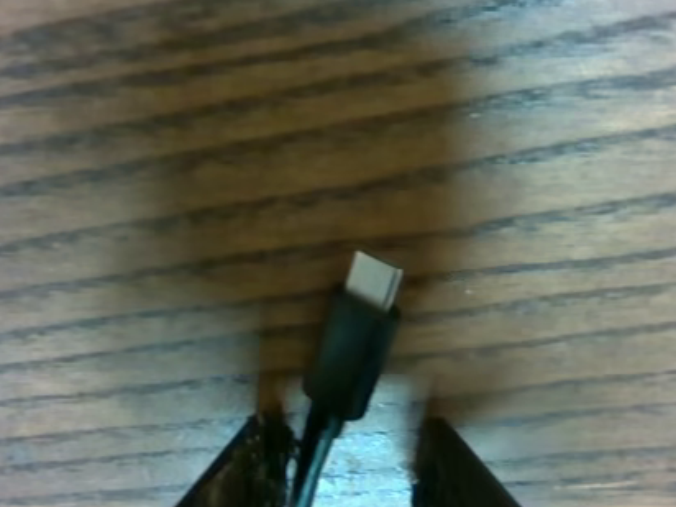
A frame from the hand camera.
[INFO] pixel (253, 256) range from camera: 89 mm
[INFO] viewer distance to pixel (552, 59): 78 mm
[INFO] lens-to-pixel (71, 132) distance: 83 mm
[INFO] camera range to pixel (220, 445): 100 mm
[INFO] camera depth of pixel (355, 45): 78 mm
[INFO] true distance pixel (552, 59) to pixel (71, 132): 74 mm
